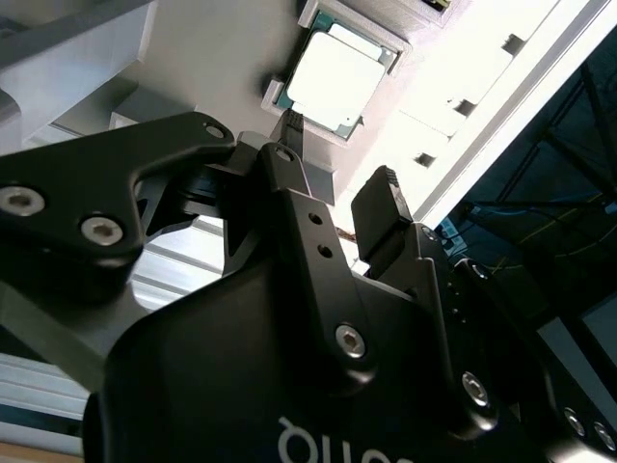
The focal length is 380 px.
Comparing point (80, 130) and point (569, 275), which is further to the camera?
point (569, 275)

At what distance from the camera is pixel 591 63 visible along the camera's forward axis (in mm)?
1002

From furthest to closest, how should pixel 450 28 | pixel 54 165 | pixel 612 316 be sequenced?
pixel 612 316 > pixel 450 28 > pixel 54 165

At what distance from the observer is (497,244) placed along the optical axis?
1341 millimetres

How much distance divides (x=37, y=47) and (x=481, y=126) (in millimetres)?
229

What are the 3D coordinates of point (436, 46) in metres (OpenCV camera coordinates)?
(0.071, -0.101, 0.209)

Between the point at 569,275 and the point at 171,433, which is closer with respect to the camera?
the point at 171,433

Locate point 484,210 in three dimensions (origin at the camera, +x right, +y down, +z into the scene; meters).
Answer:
(0.583, -0.063, 1.247)

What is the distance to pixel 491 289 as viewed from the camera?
0.392 feet

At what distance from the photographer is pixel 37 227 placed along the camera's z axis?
0.061 m

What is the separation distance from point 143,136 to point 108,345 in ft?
0.170

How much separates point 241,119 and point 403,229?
0.136m

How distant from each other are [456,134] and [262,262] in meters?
0.200

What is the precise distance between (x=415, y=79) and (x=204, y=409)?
0.710 ft

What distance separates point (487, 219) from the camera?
1.276 meters

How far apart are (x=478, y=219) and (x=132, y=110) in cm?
126.7

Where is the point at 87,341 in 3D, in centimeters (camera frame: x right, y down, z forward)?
(-3.6, 1.8, 6.2)

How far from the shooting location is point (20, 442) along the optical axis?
857 millimetres

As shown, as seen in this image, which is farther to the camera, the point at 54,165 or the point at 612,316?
the point at 612,316

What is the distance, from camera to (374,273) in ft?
0.440

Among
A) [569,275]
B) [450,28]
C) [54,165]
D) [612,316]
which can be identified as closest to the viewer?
[54,165]

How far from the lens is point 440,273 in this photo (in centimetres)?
10.8

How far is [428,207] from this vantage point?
0.913 feet
